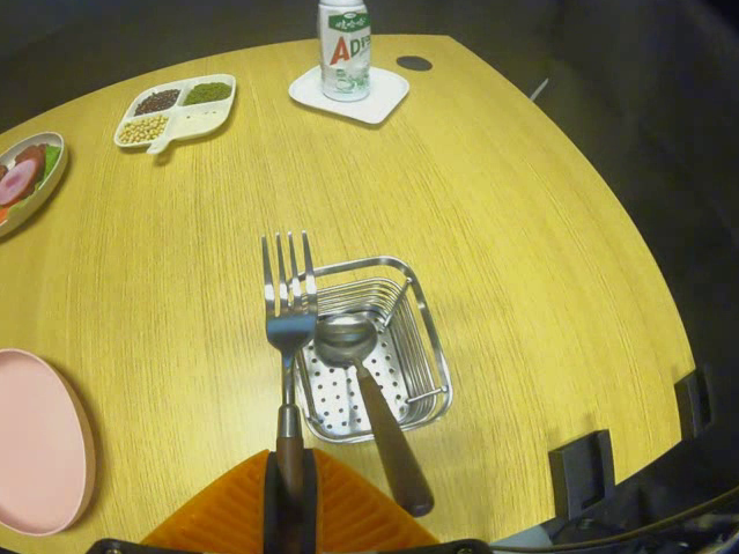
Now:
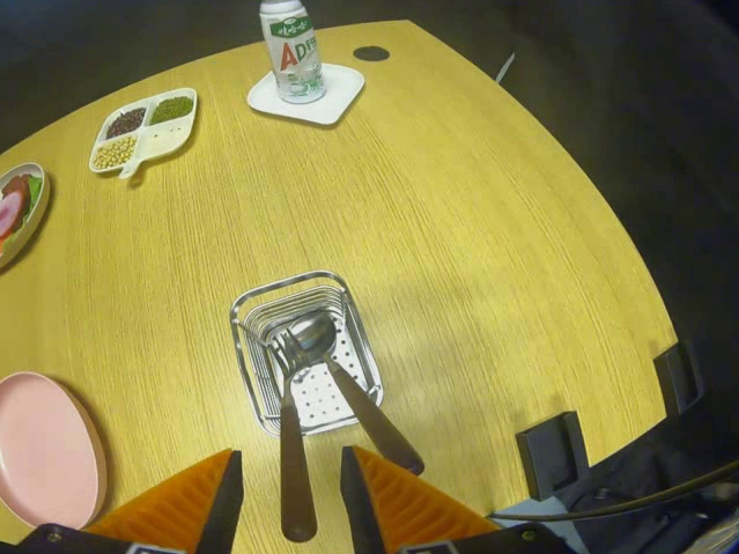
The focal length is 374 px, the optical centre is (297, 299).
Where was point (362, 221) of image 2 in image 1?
[406, 221]
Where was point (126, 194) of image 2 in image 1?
[151, 172]
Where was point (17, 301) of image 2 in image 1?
[16, 273]
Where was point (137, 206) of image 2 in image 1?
[161, 185]
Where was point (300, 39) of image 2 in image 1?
[356, 35]
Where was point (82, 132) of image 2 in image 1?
[110, 107]
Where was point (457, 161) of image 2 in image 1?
[500, 173]
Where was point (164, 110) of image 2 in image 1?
[200, 93]
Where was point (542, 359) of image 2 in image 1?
[576, 375]
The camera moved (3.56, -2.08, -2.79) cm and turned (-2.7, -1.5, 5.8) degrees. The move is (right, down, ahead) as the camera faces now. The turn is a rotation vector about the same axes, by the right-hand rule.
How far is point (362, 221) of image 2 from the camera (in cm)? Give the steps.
Same point in image 1: (406, 221)
Lens distortion: too large to triangulate
Estimated depth ~ 34.3 cm
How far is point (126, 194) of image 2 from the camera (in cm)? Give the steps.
Same point in image 1: (151, 172)
Lens distortion: too large to triangulate
Estimated depth ~ 41.3 cm
